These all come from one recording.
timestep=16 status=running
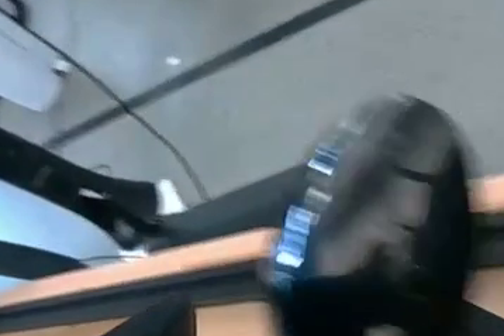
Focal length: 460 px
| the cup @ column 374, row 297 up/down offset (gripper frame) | 0.9 cm up |
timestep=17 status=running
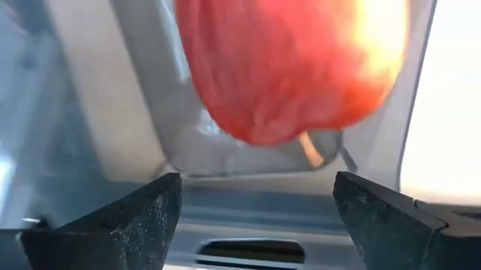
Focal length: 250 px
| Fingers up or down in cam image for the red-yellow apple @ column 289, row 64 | up |
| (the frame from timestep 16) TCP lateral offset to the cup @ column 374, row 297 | 1.1 cm to the right |
